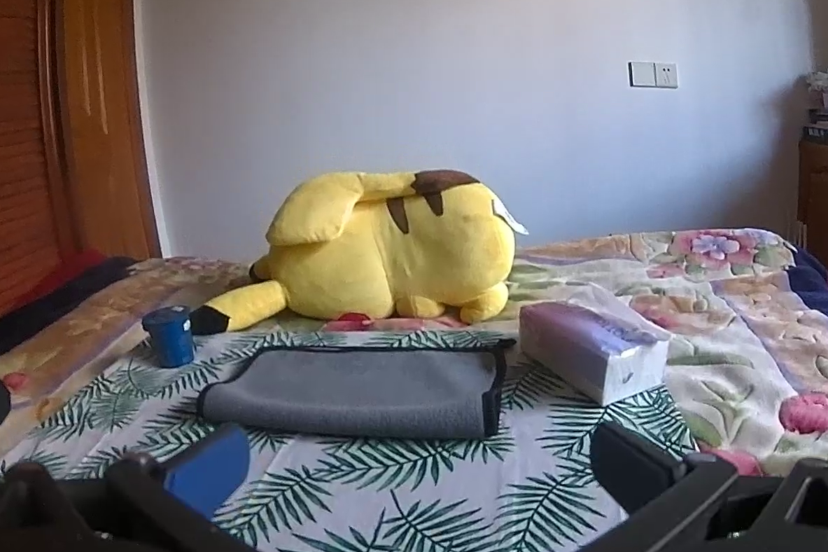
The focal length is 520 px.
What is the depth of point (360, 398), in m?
0.488
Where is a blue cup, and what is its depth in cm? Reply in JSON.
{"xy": [169, 323], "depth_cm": 58.3}
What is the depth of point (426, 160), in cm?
169.6
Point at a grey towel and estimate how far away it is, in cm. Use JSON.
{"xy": [410, 394], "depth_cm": 49.1}
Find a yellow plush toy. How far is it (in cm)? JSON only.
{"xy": [421, 242], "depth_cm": 73.8}
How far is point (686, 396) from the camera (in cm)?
48.1
